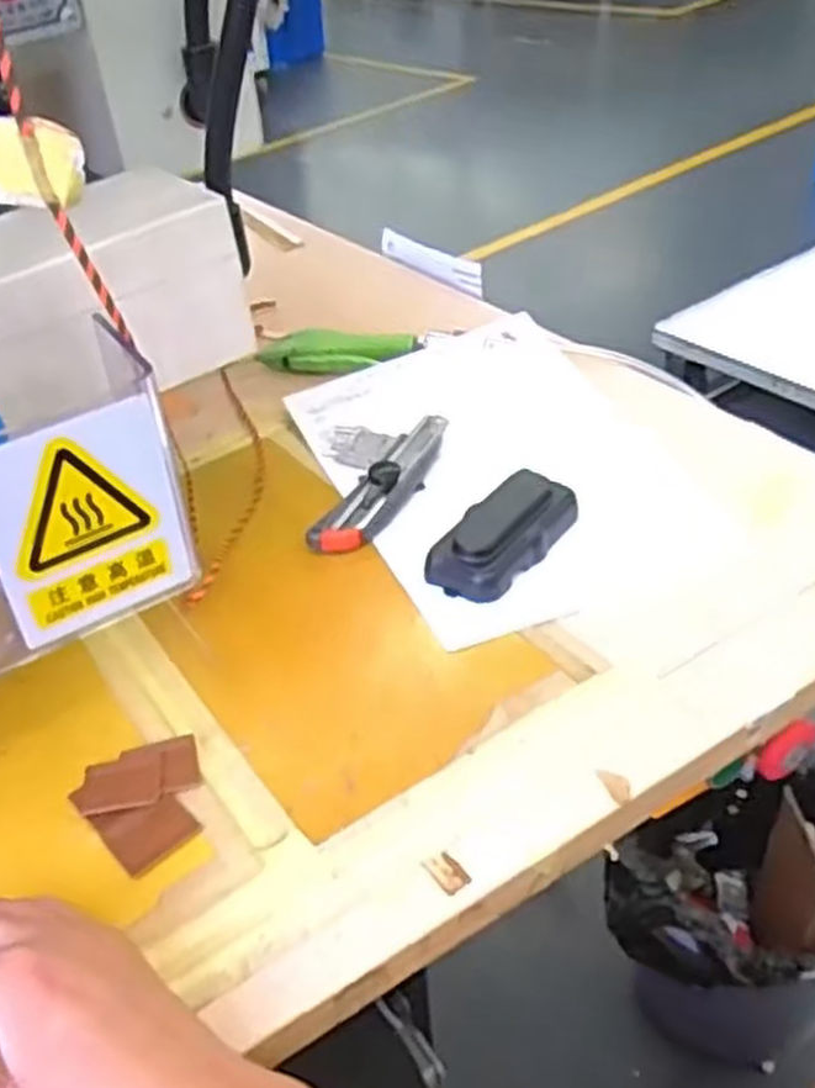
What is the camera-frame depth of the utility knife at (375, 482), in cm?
62.6
